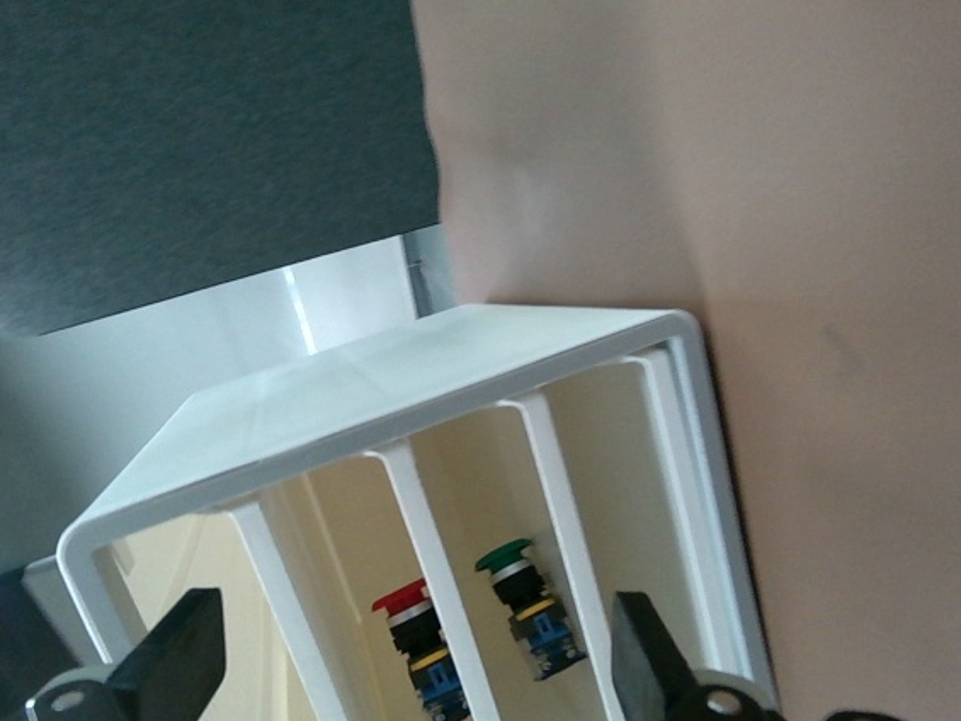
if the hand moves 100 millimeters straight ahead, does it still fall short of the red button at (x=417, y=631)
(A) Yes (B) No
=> A
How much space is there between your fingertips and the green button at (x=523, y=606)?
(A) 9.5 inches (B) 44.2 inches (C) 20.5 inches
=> A
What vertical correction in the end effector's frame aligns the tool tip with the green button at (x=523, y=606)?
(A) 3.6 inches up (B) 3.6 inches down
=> B
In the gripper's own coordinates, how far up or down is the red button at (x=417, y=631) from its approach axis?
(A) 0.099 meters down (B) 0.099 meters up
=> A
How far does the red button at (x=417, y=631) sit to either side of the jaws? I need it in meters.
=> 0.014 meters to the left.
